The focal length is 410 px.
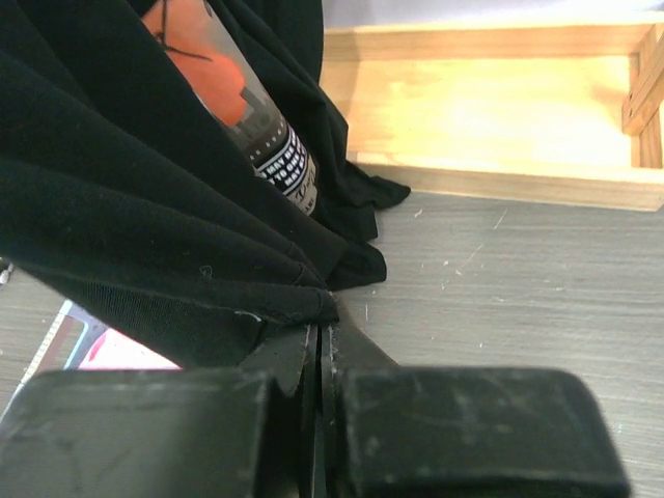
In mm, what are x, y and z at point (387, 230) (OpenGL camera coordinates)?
(73, 27, -491)

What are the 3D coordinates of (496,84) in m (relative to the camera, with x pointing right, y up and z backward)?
(0.227, 0.225, -0.539)

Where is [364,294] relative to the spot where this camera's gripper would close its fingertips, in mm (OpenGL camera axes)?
(46, -28, -315)

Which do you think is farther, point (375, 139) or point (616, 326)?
point (375, 139)

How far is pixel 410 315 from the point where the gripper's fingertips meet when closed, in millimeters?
311

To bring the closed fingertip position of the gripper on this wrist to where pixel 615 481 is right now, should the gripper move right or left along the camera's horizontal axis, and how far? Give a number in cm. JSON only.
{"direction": "right", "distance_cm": 2.3}

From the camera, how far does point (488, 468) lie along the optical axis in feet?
0.095

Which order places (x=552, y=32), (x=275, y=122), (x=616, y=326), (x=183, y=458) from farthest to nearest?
(x=552, y=32), (x=616, y=326), (x=275, y=122), (x=183, y=458)

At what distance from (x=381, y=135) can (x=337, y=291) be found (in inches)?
8.85

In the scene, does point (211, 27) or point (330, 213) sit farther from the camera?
point (330, 213)

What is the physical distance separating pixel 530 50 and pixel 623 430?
46.1 cm

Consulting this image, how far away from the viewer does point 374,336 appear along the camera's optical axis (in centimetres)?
44.2

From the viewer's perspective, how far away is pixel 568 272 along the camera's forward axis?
42.1cm

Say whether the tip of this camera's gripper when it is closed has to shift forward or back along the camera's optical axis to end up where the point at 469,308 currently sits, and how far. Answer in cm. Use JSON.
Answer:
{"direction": "forward", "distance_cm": 28.1}

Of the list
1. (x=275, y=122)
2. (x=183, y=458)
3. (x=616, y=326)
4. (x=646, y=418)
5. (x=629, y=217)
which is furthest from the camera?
(x=629, y=217)

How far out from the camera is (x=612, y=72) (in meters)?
0.503

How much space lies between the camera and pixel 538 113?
0.504 metres

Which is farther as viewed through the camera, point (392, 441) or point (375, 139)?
point (375, 139)

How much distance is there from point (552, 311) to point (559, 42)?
0.353m

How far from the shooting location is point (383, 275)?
1.509 feet

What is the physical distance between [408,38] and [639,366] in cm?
48.4

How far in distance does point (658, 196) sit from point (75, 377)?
1.695 ft

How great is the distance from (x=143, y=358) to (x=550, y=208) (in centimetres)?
45.9

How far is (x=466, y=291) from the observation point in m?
0.439

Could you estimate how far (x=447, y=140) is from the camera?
0.520 meters

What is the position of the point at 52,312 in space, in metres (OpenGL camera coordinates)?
(-0.383, -0.083, -0.563)

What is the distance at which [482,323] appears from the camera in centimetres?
42.1
